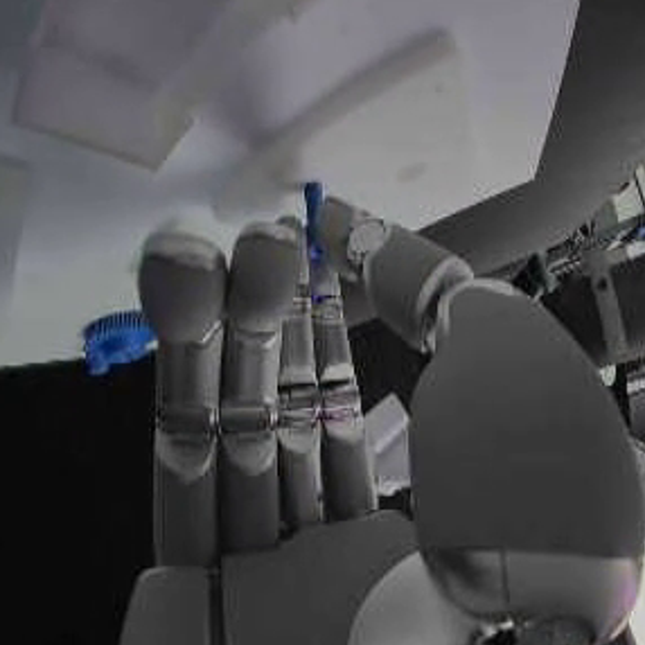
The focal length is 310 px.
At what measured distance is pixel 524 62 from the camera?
85 millimetres

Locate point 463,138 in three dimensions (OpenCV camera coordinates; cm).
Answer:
(6.6, -7.3, 12.8)

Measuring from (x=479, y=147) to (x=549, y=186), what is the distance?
0.142m

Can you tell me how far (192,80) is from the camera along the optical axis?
72 millimetres

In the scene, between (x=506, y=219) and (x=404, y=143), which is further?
(x=506, y=219)

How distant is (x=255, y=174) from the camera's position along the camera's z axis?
0.392ft

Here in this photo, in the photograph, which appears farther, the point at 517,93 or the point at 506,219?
the point at 506,219

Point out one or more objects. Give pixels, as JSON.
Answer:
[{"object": "thin blue pin", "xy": [312, 219]}]

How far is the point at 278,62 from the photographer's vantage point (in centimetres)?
7.6

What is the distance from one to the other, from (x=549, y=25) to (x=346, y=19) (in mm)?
74

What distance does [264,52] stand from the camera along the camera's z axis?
0.236 feet

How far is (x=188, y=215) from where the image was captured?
0.131 meters

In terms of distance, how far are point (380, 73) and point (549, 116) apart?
107 mm

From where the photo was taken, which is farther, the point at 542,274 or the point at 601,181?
the point at 542,274

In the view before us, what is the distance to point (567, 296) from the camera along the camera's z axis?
0.908m

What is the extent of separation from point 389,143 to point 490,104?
4.8 cm

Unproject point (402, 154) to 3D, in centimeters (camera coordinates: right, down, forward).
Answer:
(3.5, -6.3, 13.0)

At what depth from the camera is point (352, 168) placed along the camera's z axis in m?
0.130
